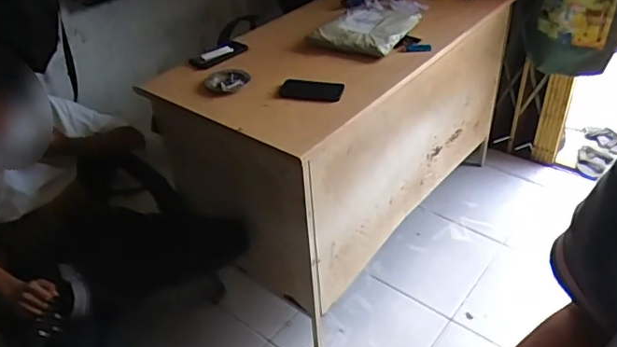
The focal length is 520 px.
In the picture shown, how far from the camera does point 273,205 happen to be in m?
1.27

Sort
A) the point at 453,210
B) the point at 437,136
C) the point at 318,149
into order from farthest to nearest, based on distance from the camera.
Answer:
the point at 453,210
the point at 437,136
the point at 318,149

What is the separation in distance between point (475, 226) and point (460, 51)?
0.67m

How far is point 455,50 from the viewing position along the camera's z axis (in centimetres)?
151.6

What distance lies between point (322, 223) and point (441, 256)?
680mm

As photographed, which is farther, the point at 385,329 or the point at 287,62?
the point at 385,329

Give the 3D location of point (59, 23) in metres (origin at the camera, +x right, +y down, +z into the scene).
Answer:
(-0.747, -0.450, 1.571)

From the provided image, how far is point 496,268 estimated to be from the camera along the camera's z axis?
1.75 m

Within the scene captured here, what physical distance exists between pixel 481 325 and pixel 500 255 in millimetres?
323

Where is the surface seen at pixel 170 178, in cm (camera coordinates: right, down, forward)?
(-40.3, 1.5, 153.1)

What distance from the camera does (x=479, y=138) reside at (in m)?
2.00

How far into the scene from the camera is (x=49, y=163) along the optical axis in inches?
53.92

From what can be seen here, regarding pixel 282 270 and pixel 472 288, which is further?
pixel 472 288

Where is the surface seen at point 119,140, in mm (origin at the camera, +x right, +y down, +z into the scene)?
(-528, -93, 1471)

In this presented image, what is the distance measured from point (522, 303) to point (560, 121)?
2.668ft

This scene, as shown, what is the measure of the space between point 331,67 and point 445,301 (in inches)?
33.06

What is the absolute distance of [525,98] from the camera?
2047mm

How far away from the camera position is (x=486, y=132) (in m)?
2.05

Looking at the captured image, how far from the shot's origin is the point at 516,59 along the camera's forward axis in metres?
1.94

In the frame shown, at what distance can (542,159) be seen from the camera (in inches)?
83.28

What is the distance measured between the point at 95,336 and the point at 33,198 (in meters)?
0.44

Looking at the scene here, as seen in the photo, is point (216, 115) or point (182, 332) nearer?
point (216, 115)

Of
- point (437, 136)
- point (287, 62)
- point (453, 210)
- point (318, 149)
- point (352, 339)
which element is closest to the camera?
point (318, 149)
